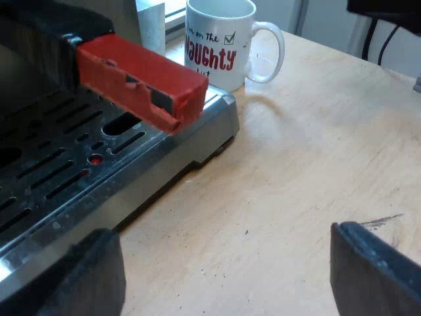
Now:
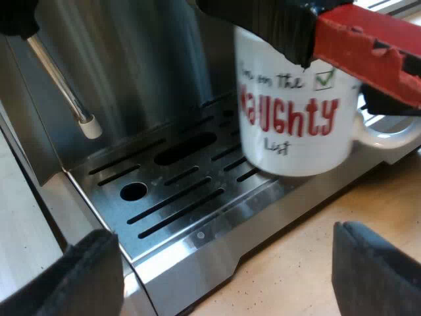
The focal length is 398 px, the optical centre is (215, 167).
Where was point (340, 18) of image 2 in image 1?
[97, 50]
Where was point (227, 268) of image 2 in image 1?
hidden
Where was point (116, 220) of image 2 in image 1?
out of view
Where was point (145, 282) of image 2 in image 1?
out of view
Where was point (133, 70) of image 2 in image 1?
out of view
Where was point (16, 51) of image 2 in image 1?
out of view
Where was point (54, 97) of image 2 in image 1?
out of view
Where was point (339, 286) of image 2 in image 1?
on the gripper
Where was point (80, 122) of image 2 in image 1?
out of view
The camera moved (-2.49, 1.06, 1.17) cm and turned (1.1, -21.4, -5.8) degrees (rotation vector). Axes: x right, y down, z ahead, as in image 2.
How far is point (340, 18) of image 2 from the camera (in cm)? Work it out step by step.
Match in image 1: (97, 50)
Lens distortion: small
With the camera's turn undone = (97, 50) rotated by (-1.1, 21.4, 5.8) degrees = (260, 59)
Parallax in x = 260 - 340 = -80 px
Pixels from centre = 260 - 215 = 45 px
Depth = (focal length * move right - pixels from centre * move ahead) / parallax = (398 * (-2.49) - 45 * 1.17) / (-80) = (-991.02 - 52.65) / (-80) = -1043.67 / (-80) = 13.0 cm
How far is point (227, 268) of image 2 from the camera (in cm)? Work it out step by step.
Match in image 1: hidden, so can't triangulate
Depth by eye ~ 27.5 cm
